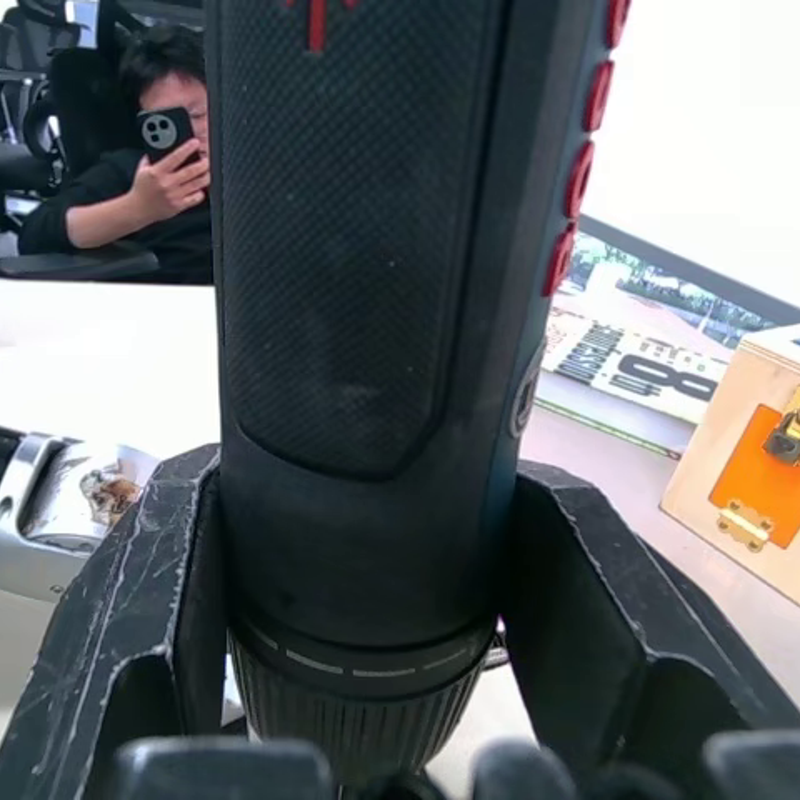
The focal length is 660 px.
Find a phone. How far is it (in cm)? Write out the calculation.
Position in the image: (167, 129)
Endpoints: (142, 138), (191, 126)
Apparent size = √((191 − 142)² + (138 − 126)²) = 50 px
Real size ≈ 6.8 cm
Depth = focal length × real size / apparent size = 660 × 6.8 / 50 = 89.8 cm
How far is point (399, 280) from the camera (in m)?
0.057
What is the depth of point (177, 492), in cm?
7.5
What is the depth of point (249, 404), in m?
0.068
